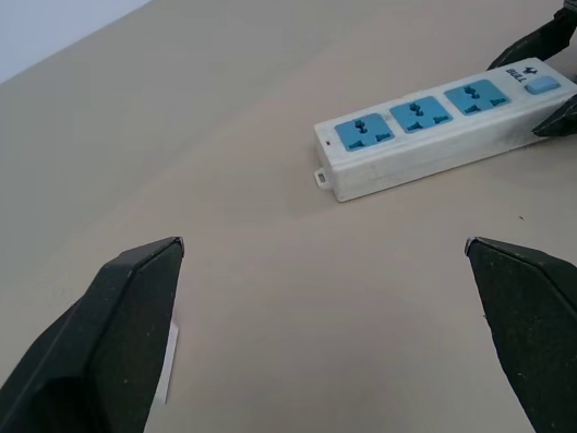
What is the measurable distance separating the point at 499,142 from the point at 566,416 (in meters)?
0.256

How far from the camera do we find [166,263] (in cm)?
8.9

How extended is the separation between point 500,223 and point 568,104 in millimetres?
90

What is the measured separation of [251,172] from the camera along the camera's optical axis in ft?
1.119

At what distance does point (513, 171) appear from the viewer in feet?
0.932

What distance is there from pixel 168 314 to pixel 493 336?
7.0 cm

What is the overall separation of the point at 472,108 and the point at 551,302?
250mm

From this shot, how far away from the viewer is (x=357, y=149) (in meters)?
0.288

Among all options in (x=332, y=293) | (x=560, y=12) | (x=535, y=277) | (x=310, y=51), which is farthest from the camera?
(x=310, y=51)

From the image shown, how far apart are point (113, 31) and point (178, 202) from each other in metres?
0.441

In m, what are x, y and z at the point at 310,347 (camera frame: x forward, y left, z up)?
(0.225, -0.011, -0.068)

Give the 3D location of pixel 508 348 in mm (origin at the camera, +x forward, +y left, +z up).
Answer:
(86, -44, -26)

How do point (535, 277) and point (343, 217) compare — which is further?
point (343, 217)

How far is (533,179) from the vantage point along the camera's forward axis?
0.905ft

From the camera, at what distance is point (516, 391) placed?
83mm

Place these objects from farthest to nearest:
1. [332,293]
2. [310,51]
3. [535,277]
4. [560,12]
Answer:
1. [310,51]
2. [560,12]
3. [332,293]
4. [535,277]

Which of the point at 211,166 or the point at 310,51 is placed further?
the point at 310,51

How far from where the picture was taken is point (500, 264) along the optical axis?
8.9cm

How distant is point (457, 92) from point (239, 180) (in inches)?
6.74

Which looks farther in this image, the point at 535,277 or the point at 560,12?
the point at 560,12

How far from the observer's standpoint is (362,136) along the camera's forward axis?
0.966 ft

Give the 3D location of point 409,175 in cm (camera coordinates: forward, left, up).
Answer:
(29.3, -8.2, 2.8)

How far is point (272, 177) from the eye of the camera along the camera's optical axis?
0.331 metres
